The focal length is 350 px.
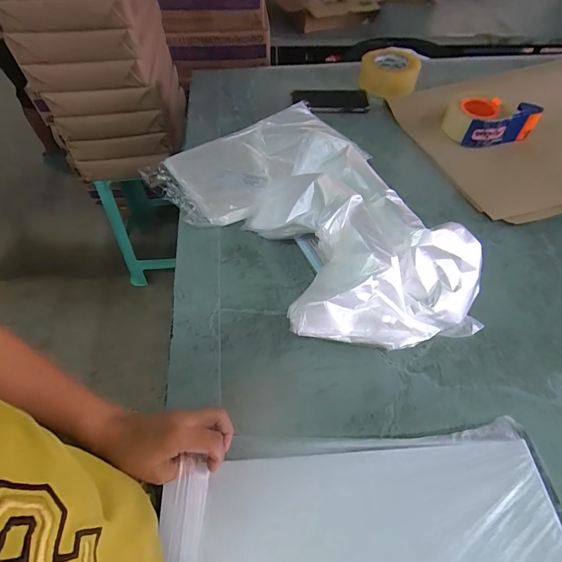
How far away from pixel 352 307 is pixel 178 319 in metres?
0.241

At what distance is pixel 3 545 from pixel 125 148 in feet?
3.528

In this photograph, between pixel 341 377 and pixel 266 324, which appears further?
pixel 266 324

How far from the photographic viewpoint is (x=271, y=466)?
0.361 meters

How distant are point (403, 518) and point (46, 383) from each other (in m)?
0.361

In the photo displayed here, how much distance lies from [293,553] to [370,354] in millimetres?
224

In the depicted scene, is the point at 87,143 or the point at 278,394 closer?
the point at 278,394

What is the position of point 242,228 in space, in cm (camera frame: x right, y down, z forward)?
(-6.3, -8.6, 57.1)

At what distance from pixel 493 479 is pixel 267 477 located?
228 millimetres

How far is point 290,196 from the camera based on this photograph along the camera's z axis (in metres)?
0.509

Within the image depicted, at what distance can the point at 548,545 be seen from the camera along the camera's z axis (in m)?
0.323

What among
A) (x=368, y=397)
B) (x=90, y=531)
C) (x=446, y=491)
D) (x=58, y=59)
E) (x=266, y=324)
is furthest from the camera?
(x=58, y=59)

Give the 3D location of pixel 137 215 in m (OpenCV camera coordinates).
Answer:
(-0.725, -0.331, 1.760)

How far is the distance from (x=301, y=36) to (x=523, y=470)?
1.574m

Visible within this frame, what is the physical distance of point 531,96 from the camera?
2.544 ft

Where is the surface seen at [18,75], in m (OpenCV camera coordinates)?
(-1.186, -0.929, 1.575)

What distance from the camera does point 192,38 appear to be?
1.309m

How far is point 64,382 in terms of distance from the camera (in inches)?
13.29

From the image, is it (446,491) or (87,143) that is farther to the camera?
(87,143)

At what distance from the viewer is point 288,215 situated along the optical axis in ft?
1.613

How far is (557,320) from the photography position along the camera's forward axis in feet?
1.607

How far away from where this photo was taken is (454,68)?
1.008m

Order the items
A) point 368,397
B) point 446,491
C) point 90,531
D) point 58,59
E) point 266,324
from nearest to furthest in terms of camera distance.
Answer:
point 90,531
point 446,491
point 368,397
point 266,324
point 58,59
